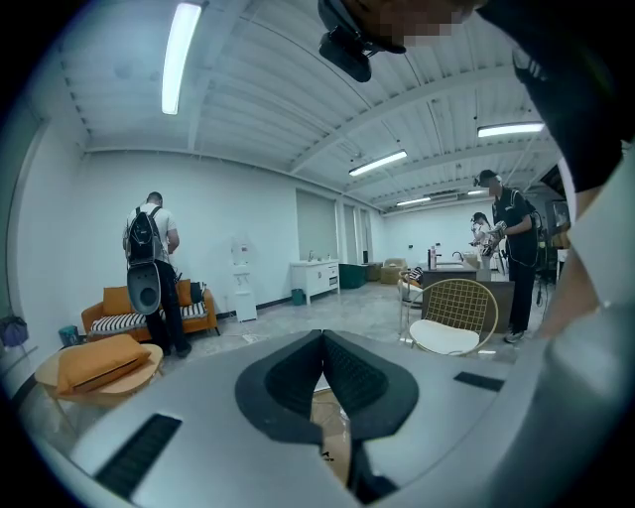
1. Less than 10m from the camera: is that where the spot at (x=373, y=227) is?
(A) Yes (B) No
(A)
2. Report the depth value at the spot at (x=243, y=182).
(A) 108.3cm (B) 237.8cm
(B)
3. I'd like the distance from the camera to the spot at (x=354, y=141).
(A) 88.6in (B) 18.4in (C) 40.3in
(A)
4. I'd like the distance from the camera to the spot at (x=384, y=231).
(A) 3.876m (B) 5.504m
(B)
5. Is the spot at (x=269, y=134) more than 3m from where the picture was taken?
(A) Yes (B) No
(B)
